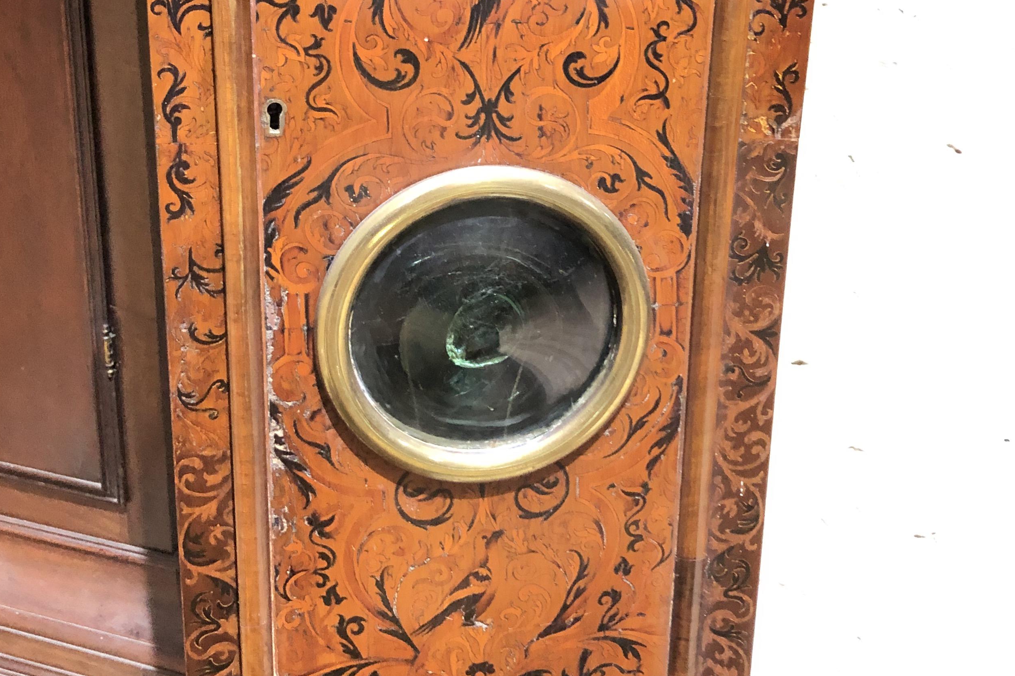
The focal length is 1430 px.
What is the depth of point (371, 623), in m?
0.597
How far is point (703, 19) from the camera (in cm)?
54.9
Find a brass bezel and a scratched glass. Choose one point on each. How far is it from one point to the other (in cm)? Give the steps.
Brass bezel: at (481, 452), depth: about 57.9 cm
Scratched glass: at (486, 322), depth: about 57.3 cm
Difference in the image plane: about 5.3 cm
Depth difference = 57.9 - 57.3 = 0.6 cm
Total distance = sqrt(difference in the image plane^2 + depth difference^2) = sqrt(5.3^2 + 0.6^2) = 5.3 cm
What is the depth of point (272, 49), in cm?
53.7
